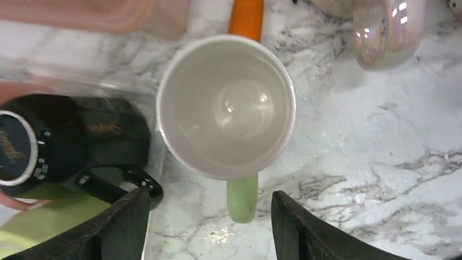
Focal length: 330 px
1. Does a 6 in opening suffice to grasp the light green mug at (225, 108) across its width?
yes
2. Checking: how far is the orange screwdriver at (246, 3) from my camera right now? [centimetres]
25.1
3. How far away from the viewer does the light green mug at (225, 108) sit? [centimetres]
28.5
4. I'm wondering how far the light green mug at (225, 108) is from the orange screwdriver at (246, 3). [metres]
0.084
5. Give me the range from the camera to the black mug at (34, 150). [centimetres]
19.4
